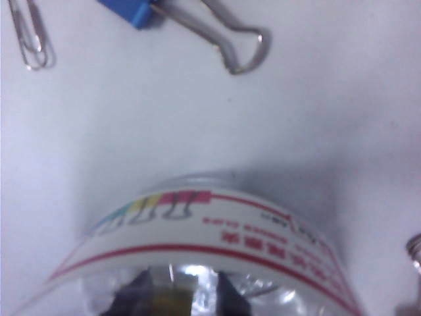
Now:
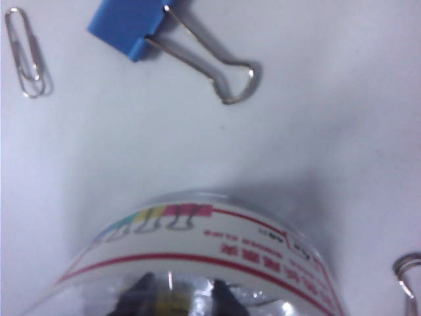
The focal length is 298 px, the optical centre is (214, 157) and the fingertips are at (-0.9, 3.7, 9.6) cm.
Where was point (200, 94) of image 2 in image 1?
[206, 64]
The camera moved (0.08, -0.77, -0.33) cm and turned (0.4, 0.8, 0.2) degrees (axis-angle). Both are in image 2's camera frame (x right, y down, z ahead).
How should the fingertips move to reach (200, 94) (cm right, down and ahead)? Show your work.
Match in image 1: (206, 64)
Lens distortion: small
Without the rotation = (206, 64) rotated by (-0.4, -0.8, -0.2) degrees = (202, 66)
Disparity in y = 66 - 94 = -28 px
Pixels from centre = 66 - 157 = -91 px
Depth = (focal length * move down - pixels from centre * move ahead) / disparity = (298 * (-0.77) - (-91) * (-0.33)) / (-28) = (-229.46 - 30.03) / (-28) = -259.49 / (-28) = 9.3 cm
Right of the camera = (x - centre x) * depth / focal length = (200 - 214) * 9.3 / 298 = -0.4 cm
Down from the camera = (y - centre y) * depth / focal length = (94 - 157) * 9.3 / 298 = -2.0 cm
Offset = (right, down, depth) - fingertips = (-0.4, -2.0, 9.3) - (-0.9, 3.7, 9.6) = (0.5, -5.7, -0.3) cm
Between the fingers? no
